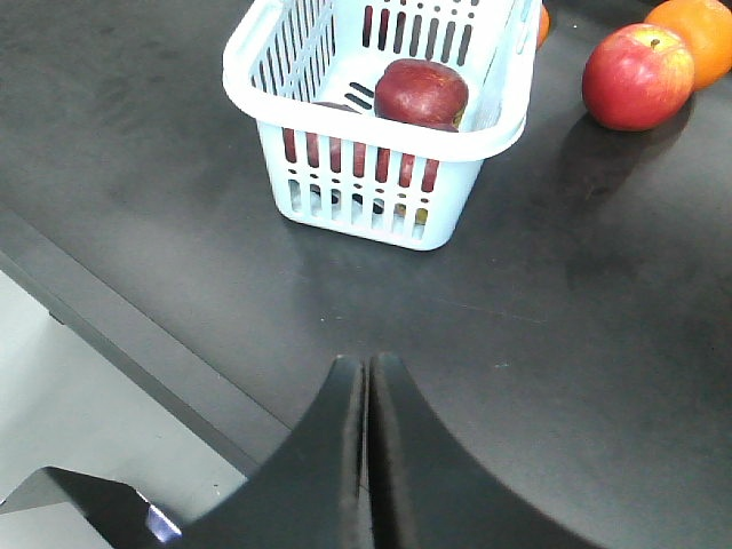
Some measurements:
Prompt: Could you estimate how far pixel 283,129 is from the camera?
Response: ~0.381m.

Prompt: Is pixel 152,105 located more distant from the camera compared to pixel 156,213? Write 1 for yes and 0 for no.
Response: 1

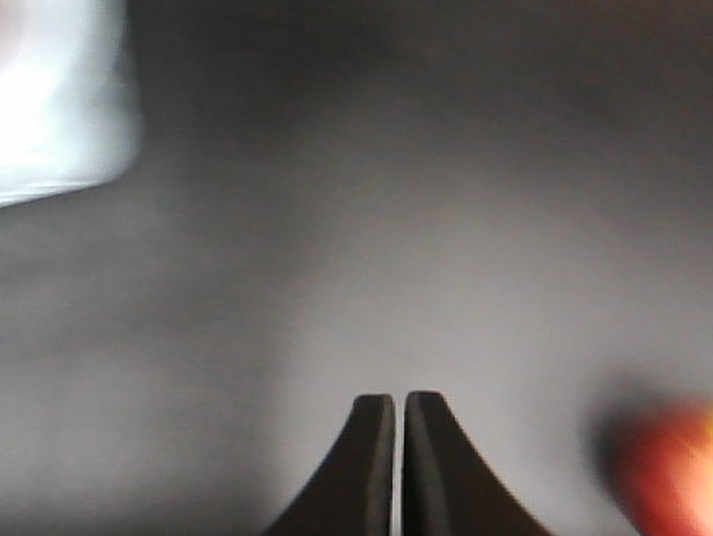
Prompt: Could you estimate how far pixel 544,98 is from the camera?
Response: ~0.393m.

